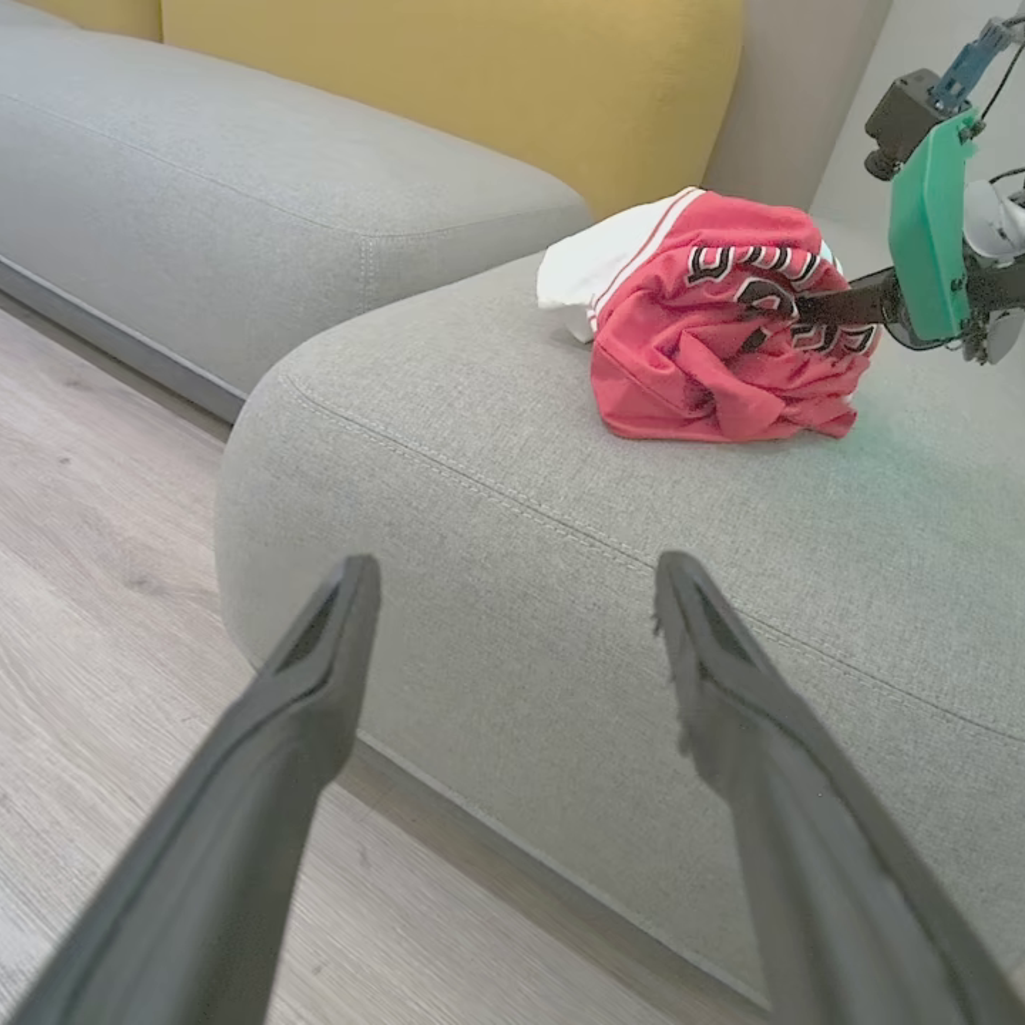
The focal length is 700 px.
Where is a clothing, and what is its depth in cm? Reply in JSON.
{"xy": [675, 282], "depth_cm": 38.7}
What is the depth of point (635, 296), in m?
0.393
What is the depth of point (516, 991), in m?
0.482
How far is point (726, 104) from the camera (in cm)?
120.0
